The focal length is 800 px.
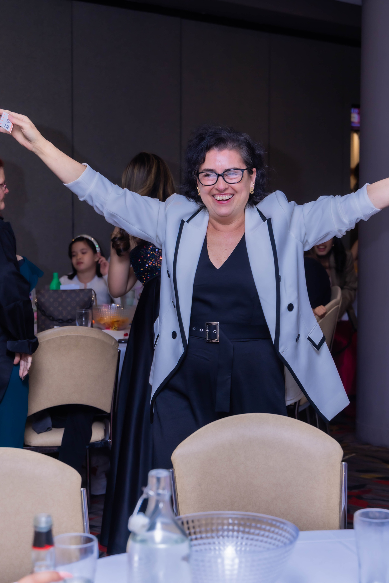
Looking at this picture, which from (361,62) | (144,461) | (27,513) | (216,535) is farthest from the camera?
(361,62)

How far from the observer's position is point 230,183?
2.49 m

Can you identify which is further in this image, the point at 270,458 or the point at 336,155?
the point at 336,155

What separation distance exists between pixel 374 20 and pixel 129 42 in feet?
8.22

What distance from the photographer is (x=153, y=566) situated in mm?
1194

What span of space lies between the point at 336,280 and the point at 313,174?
8.27 ft

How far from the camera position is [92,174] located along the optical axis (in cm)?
263

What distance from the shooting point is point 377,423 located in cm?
499

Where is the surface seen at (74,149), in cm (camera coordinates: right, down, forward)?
(-97, -115, 641)

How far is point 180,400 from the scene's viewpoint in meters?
2.64

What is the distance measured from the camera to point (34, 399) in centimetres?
361

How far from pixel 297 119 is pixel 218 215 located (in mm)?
5940

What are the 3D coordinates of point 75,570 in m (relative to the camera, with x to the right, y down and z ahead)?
(-0.19, 0.46, 1.32)

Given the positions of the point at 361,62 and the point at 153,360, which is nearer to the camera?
the point at 153,360

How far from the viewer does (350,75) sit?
28.5ft

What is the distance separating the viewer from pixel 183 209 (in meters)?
2.67

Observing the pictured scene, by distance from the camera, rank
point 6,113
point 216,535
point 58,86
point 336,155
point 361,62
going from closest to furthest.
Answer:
point 216,535 < point 6,113 < point 361,62 < point 58,86 < point 336,155

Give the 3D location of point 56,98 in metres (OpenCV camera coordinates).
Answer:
(-1.09, -1.52, 6.25)

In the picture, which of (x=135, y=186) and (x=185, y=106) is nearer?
(x=135, y=186)

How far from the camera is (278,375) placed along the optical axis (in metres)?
2.60

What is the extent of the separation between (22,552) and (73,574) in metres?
0.57

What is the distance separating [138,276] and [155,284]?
203 mm

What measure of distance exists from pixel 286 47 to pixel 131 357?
18.4 feet
